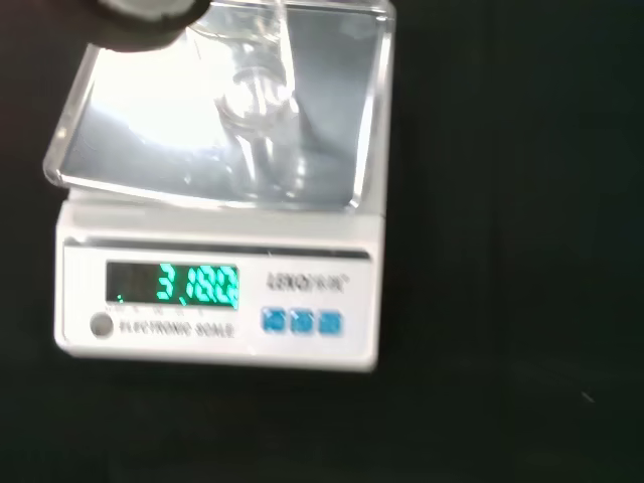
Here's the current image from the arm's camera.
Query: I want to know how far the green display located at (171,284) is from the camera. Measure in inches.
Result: Approximately 14.3 inches.
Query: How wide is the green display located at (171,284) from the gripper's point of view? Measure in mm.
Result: I'd say 23 millimeters.
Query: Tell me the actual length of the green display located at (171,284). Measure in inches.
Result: That's around 3.0 inches.
